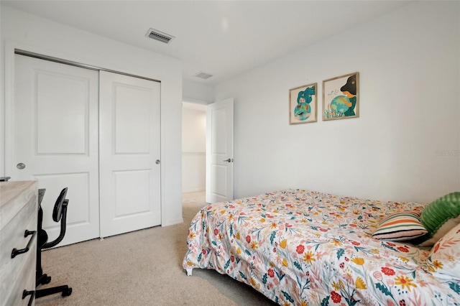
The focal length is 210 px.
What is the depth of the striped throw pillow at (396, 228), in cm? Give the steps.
Endpoints: (372, 236), (426, 228)
True size ~ 30.7 cm
Apparent size = sqrt((426 - 372)**2 + (236 - 228)**2) = 55 px
Depth = focal length * true size / apparent size = 210 * 30.7 / 55 = 117.2 cm
